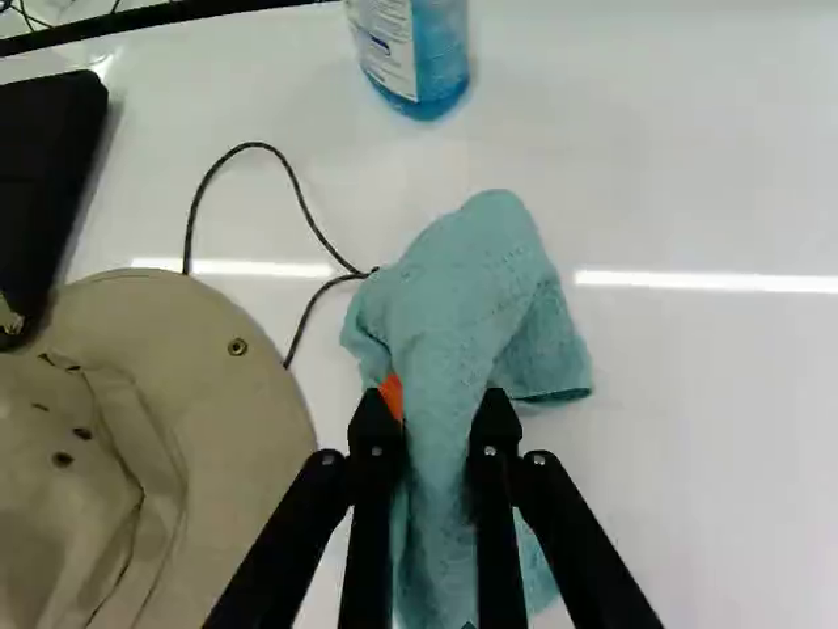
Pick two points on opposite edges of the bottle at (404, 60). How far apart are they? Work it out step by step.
Actual size ≈ 8.4 cm
Edge pixels: (359, 60), (469, 60)
Size in the image = 469 - 359 = 110 px
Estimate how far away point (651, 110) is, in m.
0.242
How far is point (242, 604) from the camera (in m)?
0.079
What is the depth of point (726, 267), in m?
0.209
